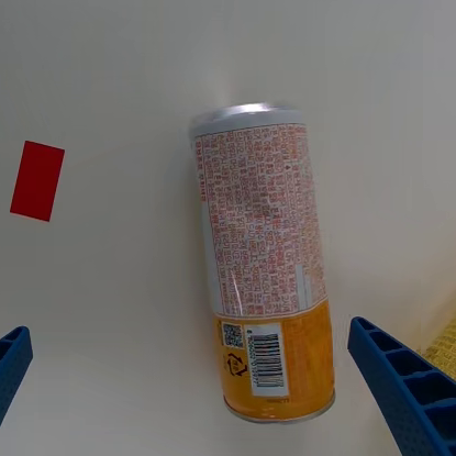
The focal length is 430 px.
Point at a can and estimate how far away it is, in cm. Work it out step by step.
Location: (258, 270)
Edges: (246, 104), (283, 421)
Span in the image = √((283 - 246)² + (421 - 104)²) = 319 px
Physical span ≈ 13.0 cm
Distance = focal length · physical span / span in the image = 430 · 13.0 / 319 = 17.5 cm
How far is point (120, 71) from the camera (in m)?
0.213
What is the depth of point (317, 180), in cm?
23.1
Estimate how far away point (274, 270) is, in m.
0.174
